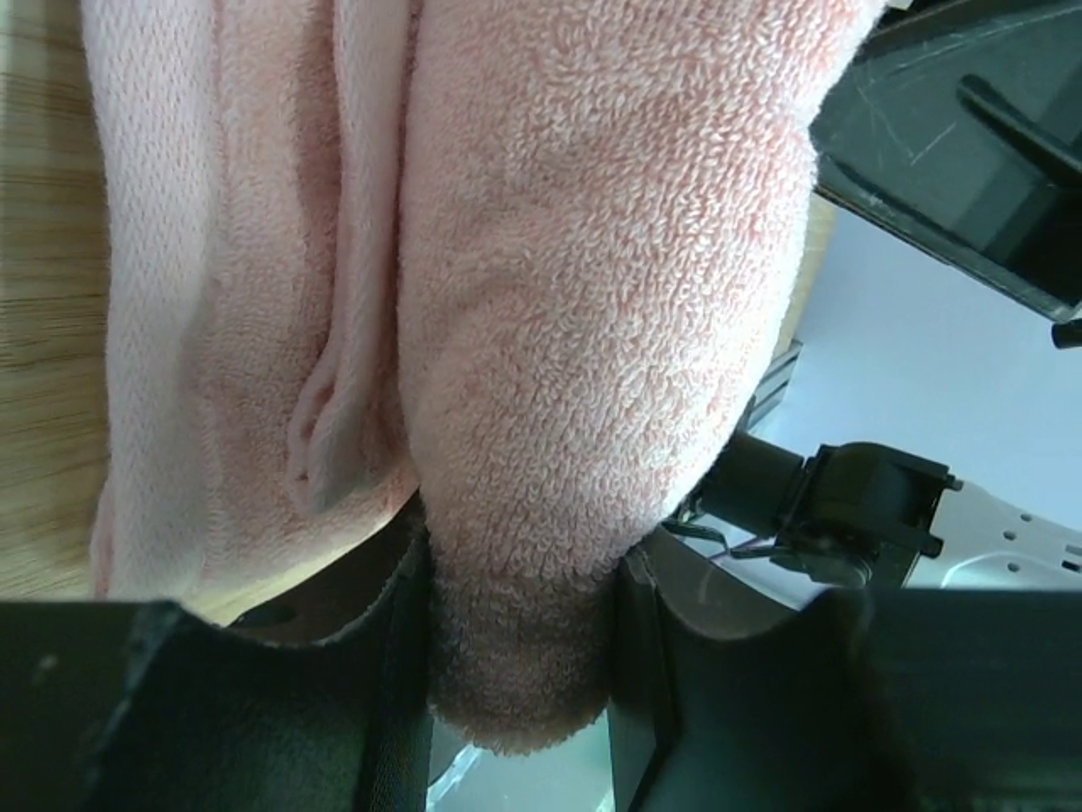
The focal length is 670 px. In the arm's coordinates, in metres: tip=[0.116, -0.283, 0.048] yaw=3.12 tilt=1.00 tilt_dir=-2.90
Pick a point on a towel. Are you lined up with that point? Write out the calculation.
Towel: pixel (467, 249)
Spot straight below the gripper: (411, 435)
Offset right in the image: about -0.016 m, after correcting for the viewing angle (in raw pixels, the point is right of the landing spot)
Offset up in the image: about 0.064 m
Image right, in the arm's axes = (cos(yaw), sin(yaw)) = (cos(3.12), sin(3.12)) = (-1.000, 0.022)
Image up, in the arm's axes = (-sin(yaw), cos(yaw)) = (-0.022, -1.000)
Move = offset right * image right + offset up * image up = -0.016 * (-1.000, 0.022) + 0.064 * (-0.022, -1.000) = (0.015, -0.064) m
Goal = tip + move = (0.116, -0.283) + (0.015, -0.064) = (0.131, -0.347) m
Length of the move = sqrt(0.015^2 + (-0.064)^2) = 0.066 m
Lined up (within 0.02 m)? 0.066 >= 0.02, so no
